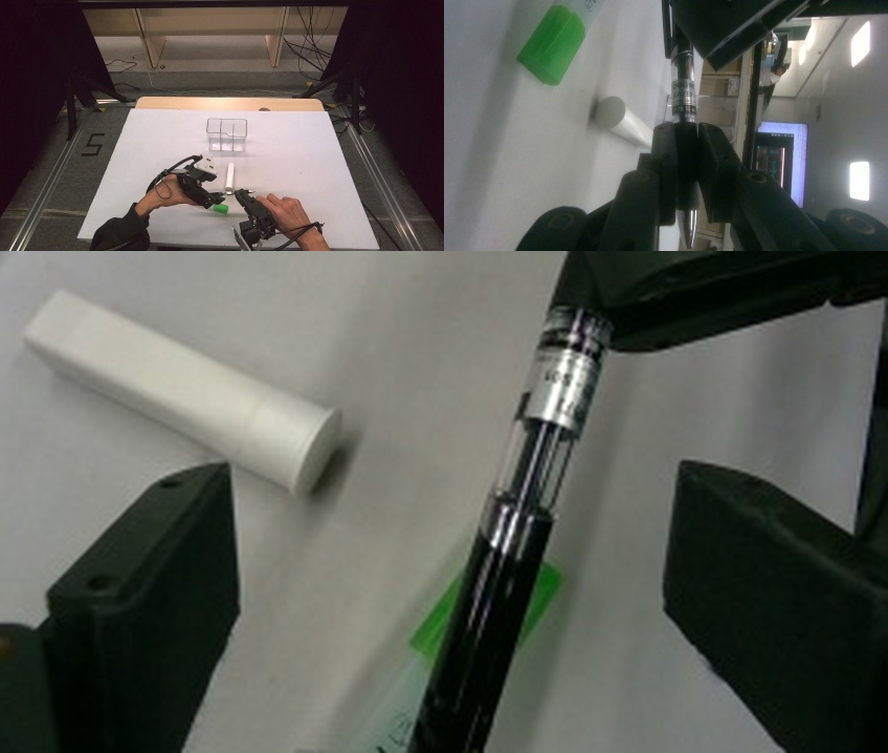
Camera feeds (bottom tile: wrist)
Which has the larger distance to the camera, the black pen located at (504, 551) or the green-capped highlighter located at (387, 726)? the green-capped highlighter
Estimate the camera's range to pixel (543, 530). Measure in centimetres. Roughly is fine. about 11 cm
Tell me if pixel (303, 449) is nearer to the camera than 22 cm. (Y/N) Y
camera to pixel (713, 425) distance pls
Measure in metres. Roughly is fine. about 0.22 m
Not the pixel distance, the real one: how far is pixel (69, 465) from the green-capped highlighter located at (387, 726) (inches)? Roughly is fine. about 5 in
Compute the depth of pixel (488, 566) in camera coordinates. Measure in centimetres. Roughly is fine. about 11 cm
